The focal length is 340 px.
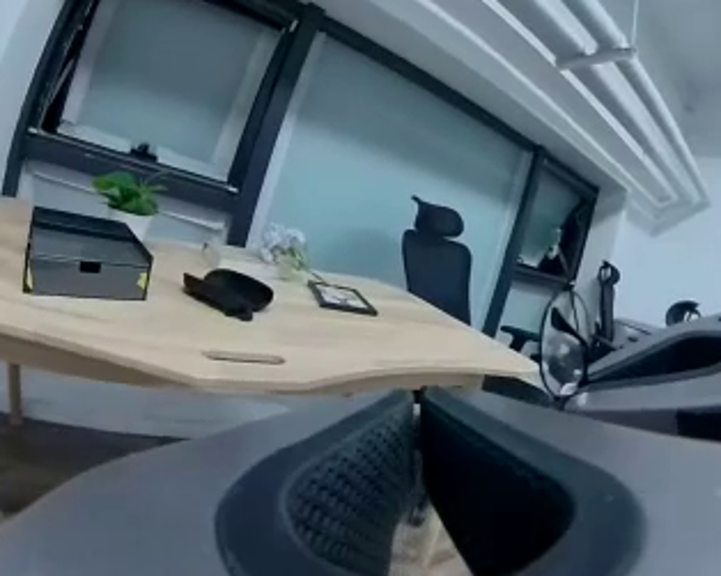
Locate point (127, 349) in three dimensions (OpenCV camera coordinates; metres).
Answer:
(-0.304, 0.087, 0.427)

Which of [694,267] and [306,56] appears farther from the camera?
[694,267]

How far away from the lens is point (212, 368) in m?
0.475

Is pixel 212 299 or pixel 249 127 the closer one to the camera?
pixel 212 299

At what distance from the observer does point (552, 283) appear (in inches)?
101.62

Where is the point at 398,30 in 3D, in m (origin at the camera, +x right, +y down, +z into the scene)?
(0.131, -1.094, 1.226)

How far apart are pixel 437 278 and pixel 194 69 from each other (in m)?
1.370

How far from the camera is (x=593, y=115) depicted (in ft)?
5.511

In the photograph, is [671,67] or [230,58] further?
[671,67]

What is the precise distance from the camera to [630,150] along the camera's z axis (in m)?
1.955

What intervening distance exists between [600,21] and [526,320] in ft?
7.287

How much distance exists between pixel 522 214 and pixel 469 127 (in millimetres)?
715

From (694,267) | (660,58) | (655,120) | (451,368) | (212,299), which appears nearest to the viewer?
(212,299)

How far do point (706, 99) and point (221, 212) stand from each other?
4.379 metres

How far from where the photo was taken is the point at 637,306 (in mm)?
2790

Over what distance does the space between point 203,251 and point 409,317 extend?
626mm

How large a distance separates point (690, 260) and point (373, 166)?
312.9 cm

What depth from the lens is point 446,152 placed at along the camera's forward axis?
1.815 m

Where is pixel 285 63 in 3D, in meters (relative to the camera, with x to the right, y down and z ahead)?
(-0.331, -0.892, 1.223)

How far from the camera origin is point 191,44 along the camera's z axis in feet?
3.869

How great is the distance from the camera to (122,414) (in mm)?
1171

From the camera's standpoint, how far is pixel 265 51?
1294 millimetres

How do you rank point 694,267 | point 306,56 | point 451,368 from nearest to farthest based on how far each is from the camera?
point 451,368 → point 306,56 → point 694,267
